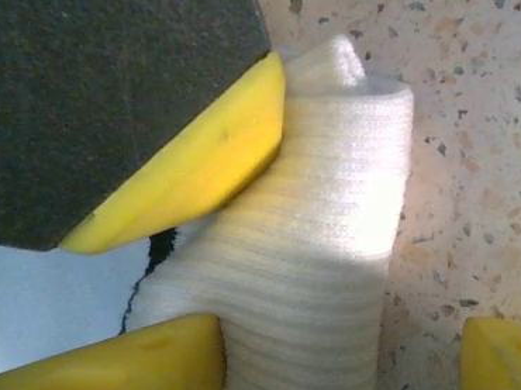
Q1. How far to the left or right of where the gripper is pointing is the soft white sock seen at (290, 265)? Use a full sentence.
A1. The left/right displacement of the soft white sock seen at (290, 265) relative to the tool tip is 0.8 cm left.

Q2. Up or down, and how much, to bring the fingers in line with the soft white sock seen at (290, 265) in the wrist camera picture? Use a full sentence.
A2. Viewed through the wrist-mounted camera, the soft white sock seen at (290, 265) is displaced vertically from the gripper's boresight by 1.4 cm up.

